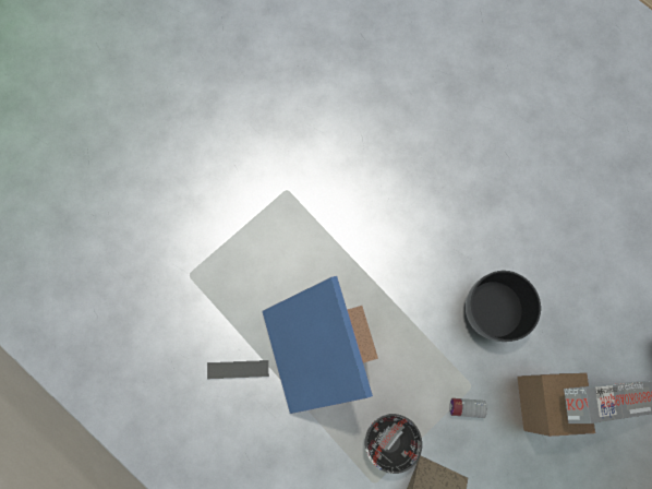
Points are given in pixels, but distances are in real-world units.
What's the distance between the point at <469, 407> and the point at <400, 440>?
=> roughly 0.113 m
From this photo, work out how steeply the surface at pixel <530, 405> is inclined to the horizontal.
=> roughly 90 deg
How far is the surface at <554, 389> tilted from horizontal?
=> roughly 0 deg
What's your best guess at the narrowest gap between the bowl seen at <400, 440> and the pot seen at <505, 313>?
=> roughly 0.166 m
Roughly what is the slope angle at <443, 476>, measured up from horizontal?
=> roughly 39 deg
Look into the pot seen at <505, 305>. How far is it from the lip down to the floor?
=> roughly 0.055 m
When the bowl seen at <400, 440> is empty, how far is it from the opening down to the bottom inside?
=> roughly 0.041 m
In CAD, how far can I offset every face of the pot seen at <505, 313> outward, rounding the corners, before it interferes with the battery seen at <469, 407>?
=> roughly 0.090 m
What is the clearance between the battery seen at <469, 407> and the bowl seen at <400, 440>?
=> roughly 0.061 m
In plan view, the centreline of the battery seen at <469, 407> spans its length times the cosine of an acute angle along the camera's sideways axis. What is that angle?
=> roughly 4 deg
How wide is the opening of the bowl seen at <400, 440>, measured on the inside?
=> roughly 0.077 m
